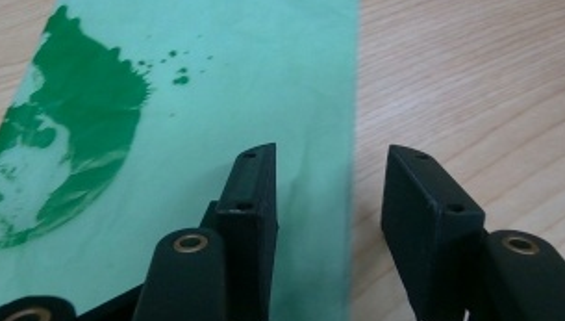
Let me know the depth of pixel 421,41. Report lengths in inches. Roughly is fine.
5 inches
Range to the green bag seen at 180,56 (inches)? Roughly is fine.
5 inches
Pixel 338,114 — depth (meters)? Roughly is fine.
0.12 meters
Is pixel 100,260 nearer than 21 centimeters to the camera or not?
yep
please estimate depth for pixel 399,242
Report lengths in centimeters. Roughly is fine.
9 centimeters
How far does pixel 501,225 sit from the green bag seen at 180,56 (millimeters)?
110 millimeters
